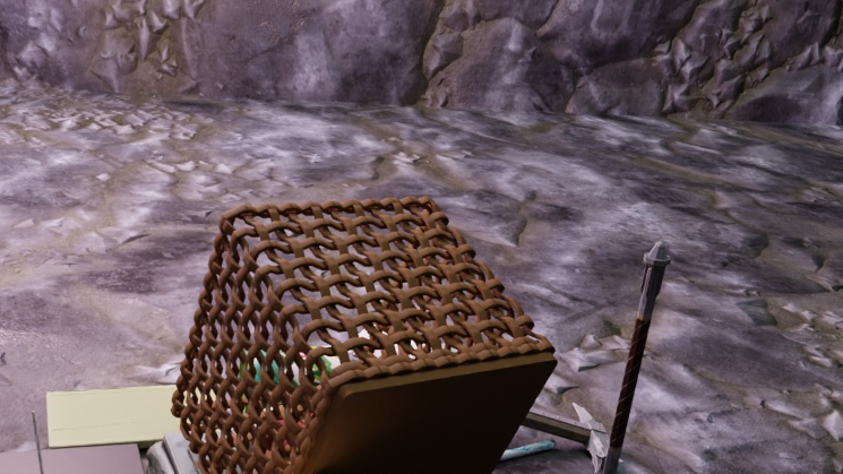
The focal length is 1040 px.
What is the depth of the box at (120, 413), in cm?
113.7
